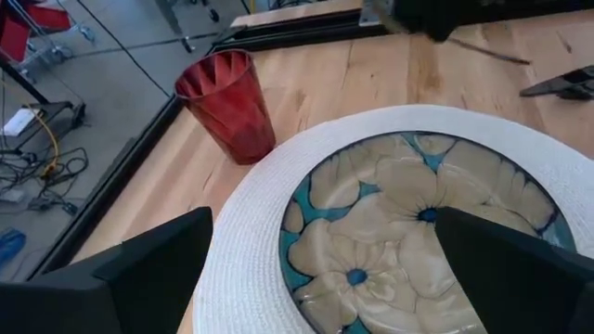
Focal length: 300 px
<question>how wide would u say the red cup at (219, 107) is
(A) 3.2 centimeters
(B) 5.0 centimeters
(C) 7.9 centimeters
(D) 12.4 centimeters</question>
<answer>C</answer>
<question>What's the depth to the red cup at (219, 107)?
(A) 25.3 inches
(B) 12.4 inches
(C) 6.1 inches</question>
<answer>B</answer>
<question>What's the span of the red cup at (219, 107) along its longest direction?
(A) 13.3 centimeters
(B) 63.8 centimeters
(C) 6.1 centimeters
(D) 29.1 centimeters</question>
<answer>A</answer>
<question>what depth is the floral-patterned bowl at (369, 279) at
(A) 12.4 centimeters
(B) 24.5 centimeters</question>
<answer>B</answer>
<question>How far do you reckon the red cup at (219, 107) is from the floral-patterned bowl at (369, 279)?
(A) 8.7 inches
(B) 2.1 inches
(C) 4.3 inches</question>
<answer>A</answer>
